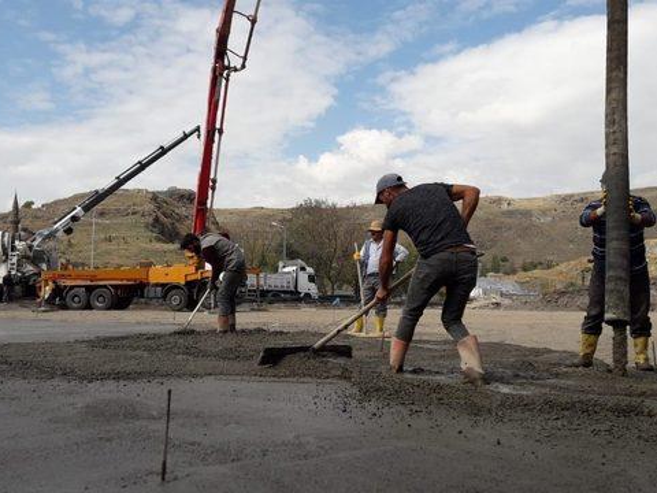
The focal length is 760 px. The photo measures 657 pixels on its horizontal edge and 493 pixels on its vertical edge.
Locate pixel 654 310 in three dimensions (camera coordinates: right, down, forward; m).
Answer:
(15.23, 2.97, 36.13)

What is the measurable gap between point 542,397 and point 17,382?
12.1ft

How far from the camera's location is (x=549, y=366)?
6.95 metres

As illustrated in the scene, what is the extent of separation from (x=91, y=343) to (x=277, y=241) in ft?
228

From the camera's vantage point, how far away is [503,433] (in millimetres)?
3963

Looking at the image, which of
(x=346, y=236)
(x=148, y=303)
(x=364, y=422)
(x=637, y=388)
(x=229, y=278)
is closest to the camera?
(x=364, y=422)

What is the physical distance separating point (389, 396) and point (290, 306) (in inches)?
1205

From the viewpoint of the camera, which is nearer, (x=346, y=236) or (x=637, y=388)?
(x=637, y=388)

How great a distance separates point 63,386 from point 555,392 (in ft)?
11.1

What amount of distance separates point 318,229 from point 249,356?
53.5m

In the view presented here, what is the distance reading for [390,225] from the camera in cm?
610

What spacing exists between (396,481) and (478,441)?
31.3 inches

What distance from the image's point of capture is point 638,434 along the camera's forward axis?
12.9 feet

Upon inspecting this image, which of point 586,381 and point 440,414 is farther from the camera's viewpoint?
point 586,381

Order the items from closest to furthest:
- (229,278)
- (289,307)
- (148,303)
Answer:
(229,278)
(148,303)
(289,307)

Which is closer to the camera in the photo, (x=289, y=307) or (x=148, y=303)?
(x=148, y=303)

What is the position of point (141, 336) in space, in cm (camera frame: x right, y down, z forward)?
(-248, 119, 998)

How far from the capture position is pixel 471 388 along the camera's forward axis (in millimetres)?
5142

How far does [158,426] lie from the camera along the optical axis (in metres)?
4.04

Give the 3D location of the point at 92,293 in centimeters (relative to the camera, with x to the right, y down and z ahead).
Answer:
(-875, 175, 2771)

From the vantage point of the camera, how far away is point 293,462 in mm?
3385

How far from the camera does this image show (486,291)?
50681 mm

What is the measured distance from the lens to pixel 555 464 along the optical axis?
3.42 metres
